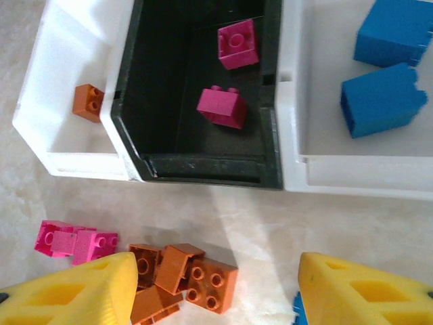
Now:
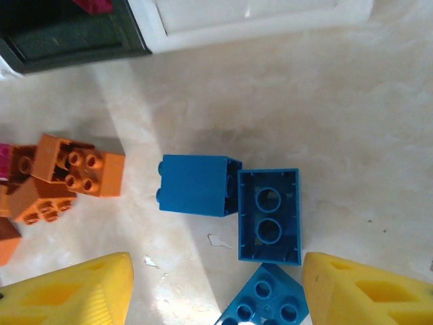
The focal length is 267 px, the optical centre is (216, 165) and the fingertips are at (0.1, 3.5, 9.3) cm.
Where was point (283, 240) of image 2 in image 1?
out of view
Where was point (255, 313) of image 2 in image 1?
out of view
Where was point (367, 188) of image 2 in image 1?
out of view
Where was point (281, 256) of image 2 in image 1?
out of view
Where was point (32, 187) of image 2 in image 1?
[155, 295]
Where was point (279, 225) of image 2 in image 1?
out of view
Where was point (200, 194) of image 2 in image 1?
out of view
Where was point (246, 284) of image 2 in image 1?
out of view
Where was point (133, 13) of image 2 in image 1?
[282, 166]
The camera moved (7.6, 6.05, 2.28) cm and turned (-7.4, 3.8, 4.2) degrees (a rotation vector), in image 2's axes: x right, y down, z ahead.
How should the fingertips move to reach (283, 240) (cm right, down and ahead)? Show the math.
In image 1: out of view, so can't triangulate
Depth by eye ≈ 13.7 cm
Right of the camera = (x - centre x) * depth / focal length = (283 - 216) * 13.7 / 267 = 3.4 cm
Down from the camera = (y - centre y) * depth / focal length = (240 - 165) * 13.7 / 267 = 3.8 cm
From the fingertips = (right, down, depth) - fingertips = (3.4, 3.8, 13.7) - (0.1, 3.5, 9.3) = (3.3, 0.3, 4.4) cm
Would closing now pinch that exact spot? no
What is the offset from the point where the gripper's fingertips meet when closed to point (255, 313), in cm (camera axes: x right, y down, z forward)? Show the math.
In image 1: out of view, so can't triangulate
Depth by eye ≈ 13.7 cm
Right of the camera = (x - centre x) * depth / focal length = (255 - 216) * 13.7 / 267 = 2.0 cm
Down from the camera = (y - centre y) * depth / focal length = (313 - 165) * 13.7 / 267 = 7.6 cm
From the fingertips = (right, down, depth) - fingertips = (2.0, 7.6, 13.7) - (0.1, 3.5, 9.3) = (1.9, 4.1, 4.4) cm
Would closing now pinch that exact spot? no
